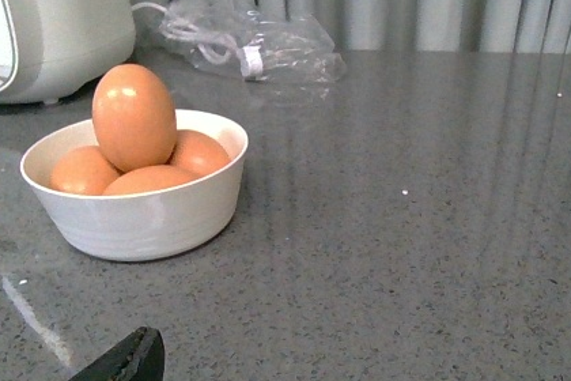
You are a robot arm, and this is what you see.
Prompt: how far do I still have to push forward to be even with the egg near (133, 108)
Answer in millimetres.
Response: The egg near (133, 108) is 194 mm ahead.

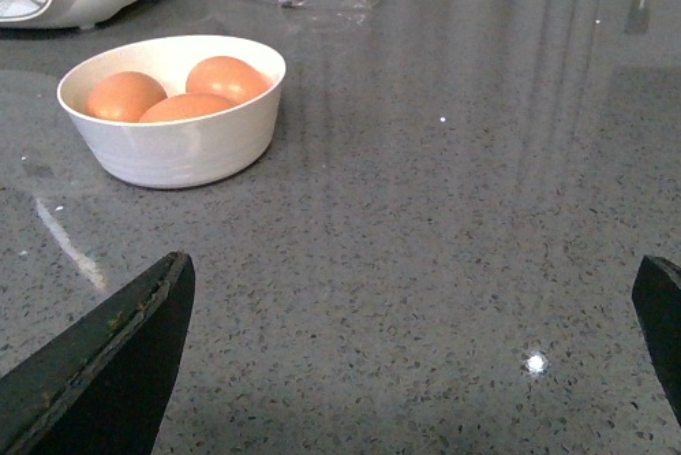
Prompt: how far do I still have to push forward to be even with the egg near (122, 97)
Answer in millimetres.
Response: The egg near (122, 97) is 185 mm ahead.

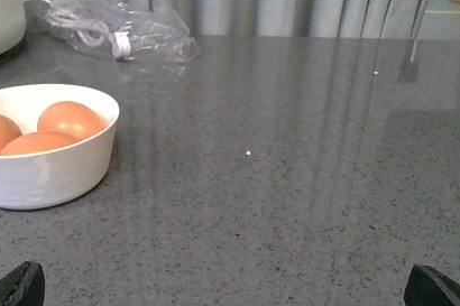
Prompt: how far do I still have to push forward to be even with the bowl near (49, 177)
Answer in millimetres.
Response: The bowl near (49, 177) is 152 mm ahead.

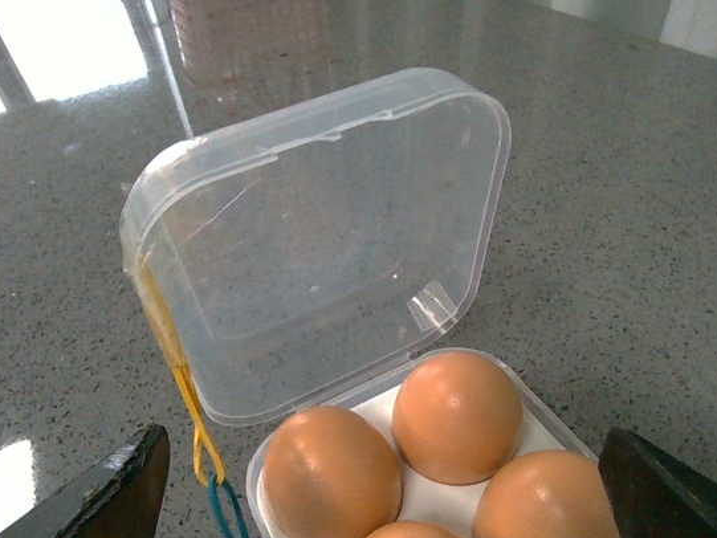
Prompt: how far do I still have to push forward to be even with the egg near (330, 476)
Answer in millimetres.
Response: The egg near (330, 476) is 30 mm ahead.

